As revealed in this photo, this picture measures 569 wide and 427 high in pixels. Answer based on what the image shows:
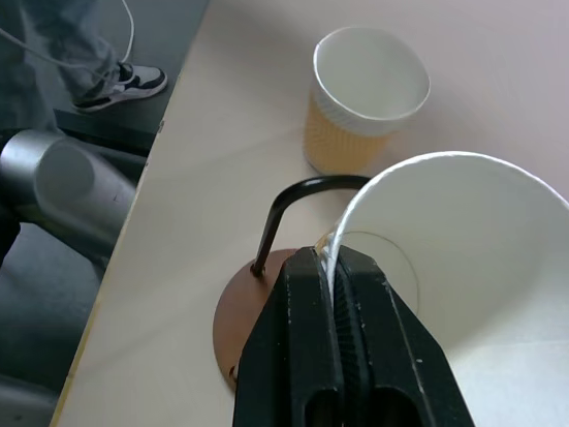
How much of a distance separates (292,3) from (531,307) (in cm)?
36.5

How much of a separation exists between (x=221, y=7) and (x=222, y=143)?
150 millimetres

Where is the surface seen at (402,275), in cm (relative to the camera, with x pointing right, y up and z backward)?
(4.4, -2.4, -15.4)

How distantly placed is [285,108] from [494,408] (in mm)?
275

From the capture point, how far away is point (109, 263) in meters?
0.263

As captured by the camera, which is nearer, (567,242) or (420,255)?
(567,242)

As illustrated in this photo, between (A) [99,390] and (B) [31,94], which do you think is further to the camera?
(B) [31,94]

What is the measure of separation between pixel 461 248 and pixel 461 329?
2.7cm

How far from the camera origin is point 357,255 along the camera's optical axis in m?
0.082

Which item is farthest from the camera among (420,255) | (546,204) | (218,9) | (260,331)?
(218,9)

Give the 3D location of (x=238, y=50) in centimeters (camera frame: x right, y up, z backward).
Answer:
(-4.1, 14.2, -35.5)

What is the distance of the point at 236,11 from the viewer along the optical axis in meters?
0.374

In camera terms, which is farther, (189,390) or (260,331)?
(189,390)

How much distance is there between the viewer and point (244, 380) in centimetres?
6.1

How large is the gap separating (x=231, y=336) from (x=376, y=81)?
0.201 metres

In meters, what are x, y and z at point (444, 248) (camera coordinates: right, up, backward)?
(0.053, -0.012, -0.135)

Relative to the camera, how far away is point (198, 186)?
29.4cm

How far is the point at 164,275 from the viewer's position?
26.4 centimetres

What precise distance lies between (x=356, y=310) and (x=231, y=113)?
0.281 meters

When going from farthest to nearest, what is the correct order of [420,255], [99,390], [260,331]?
[99,390] > [420,255] > [260,331]

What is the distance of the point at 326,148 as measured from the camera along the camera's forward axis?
28.4cm

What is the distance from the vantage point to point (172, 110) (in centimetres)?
31.9

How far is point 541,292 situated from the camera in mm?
109
